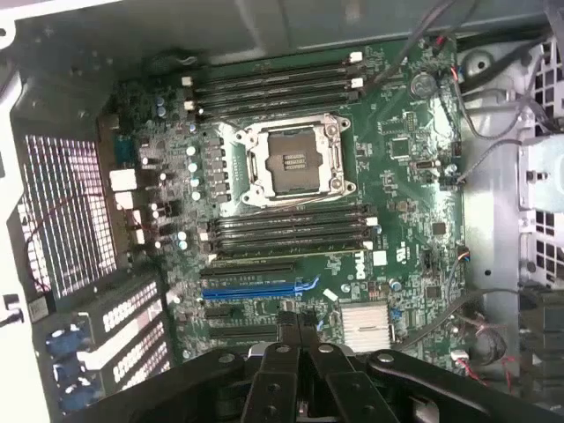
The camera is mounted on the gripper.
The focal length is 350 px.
If you measured straight from the point at <143, 362> to the point at <119, 361> with a ruler, what would you get, in inches?
1.4

The point at <475, 402> nearer to the lens than the point at <429, 209>? (Y/N)
Y

Need the farther of the point at <119, 361> and the point at <159, 198> from the camera.
point at <159, 198>

How far is the point at <144, 43> from me, looking through this camera, in inches?
9.8

How far from the camera would you say the point at <501, 152> is, in inches?
12.0

